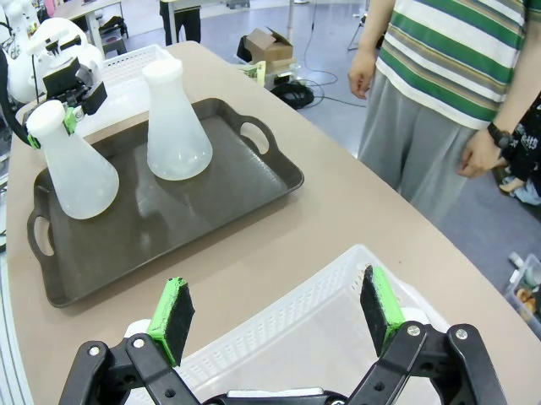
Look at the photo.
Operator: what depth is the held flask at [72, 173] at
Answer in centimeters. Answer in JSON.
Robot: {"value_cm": 34}
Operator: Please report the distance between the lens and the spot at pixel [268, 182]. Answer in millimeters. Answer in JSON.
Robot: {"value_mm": 456}
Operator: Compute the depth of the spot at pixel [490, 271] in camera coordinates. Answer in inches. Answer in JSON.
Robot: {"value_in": 51}
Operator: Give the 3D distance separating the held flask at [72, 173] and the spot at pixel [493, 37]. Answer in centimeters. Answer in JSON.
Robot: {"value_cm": 77}
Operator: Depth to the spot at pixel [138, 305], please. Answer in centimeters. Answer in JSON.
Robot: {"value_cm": 33}
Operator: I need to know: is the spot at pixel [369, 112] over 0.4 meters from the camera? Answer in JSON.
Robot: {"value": true}
